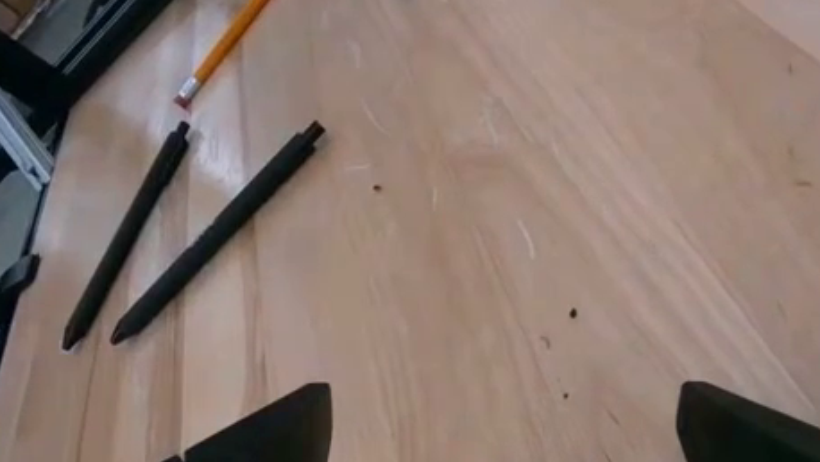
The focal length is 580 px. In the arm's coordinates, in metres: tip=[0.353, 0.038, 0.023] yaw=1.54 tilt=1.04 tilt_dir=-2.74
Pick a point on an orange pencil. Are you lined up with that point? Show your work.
Orange pencil: pixel (253, 9)
Where the gripper would land, going straight down: (578, 450)
Offset right in the picture: about -0.176 m
Offset up in the picture: about 0.314 m
Picture right, in the arm's axes = (cos(yaw), sin(yaw)) = (cos(1.54), sin(1.54)) = (0.031, 1.000)
Picture up, in the arm's axes = (-sin(yaw), cos(yaw)) = (-1.000, 0.031)
Move = offset right * picture right + offset up * picture up = -0.176 * (0.031, 1.000) + 0.314 * (-1.000, 0.031) = (-0.319, -0.166) m
New position = tip + move = (0.353, 0.038) + (-0.319, -0.166) = (0.034, -0.128) m
Length of the move = sqrt((-0.319)^2 + (-0.166)^2) = 0.360 m
Lined up (within 0.02 m)? 0.360 >= 0.02, so no
